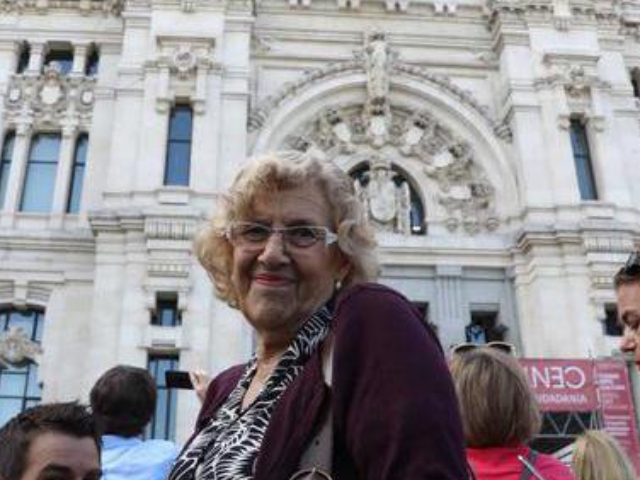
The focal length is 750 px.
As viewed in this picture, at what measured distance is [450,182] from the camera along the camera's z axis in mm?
22842

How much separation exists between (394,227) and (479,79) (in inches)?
242

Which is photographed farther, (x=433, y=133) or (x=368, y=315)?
(x=433, y=133)

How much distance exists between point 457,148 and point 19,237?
43.6 feet

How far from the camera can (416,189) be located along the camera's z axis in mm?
22846

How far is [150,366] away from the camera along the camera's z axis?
1895 cm

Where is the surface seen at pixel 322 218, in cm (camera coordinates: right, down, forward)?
(1, -8, 274)

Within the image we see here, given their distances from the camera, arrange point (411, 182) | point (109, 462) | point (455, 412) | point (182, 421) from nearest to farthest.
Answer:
point (455, 412) < point (109, 462) < point (182, 421) < point (411, 182)

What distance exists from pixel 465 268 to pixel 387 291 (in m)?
19.8

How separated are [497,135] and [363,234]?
21315 mm

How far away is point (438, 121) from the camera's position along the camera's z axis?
2347 cm

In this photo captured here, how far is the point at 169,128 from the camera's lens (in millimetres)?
21694

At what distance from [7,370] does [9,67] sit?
9.76 m

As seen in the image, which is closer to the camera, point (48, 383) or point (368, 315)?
point (368, 315)

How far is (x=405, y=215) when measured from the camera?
72.3 feet

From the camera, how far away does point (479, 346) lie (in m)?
3.95

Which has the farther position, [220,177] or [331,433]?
[220,177]

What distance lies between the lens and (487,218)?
2237 cm

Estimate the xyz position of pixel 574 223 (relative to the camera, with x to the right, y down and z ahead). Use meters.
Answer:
(6.96, -0.47, 20.99)

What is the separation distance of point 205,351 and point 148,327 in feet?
5.12

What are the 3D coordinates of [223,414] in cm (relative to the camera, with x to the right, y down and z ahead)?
(-35, 63, 276)

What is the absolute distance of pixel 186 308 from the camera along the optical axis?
19.1 meters

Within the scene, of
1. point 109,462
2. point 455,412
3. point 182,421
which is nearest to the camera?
point 455,412
